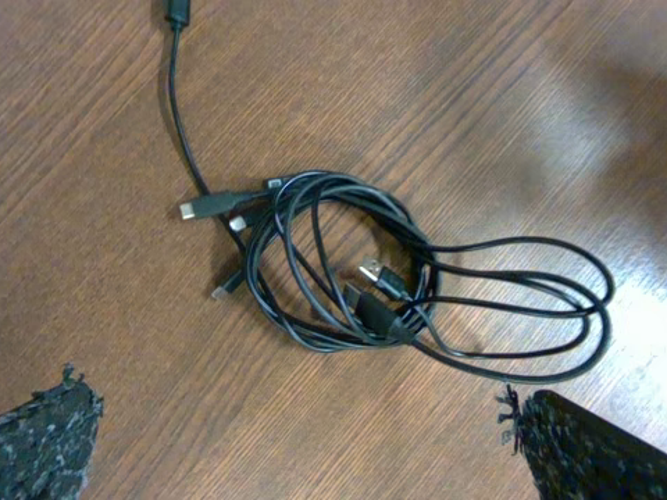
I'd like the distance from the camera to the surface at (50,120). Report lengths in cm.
25.8
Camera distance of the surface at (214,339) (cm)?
26.0
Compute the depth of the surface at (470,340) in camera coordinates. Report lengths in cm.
27.5
